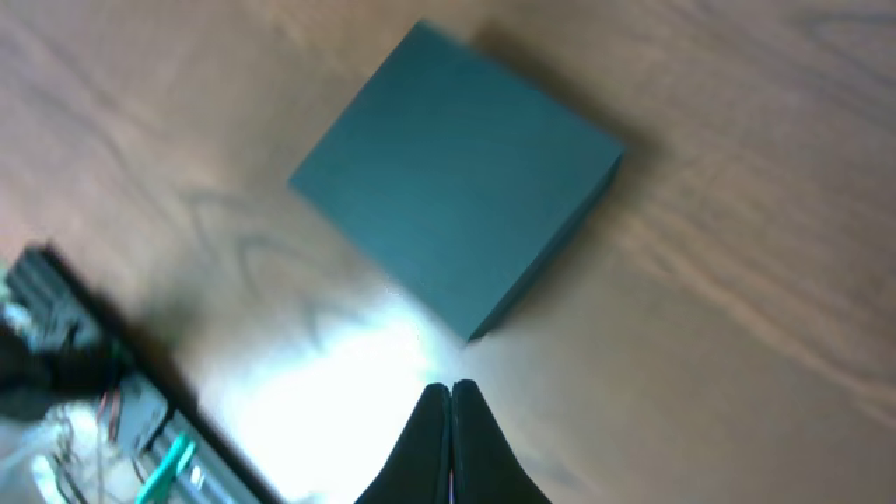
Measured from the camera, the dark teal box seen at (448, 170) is 34.9 cm away.
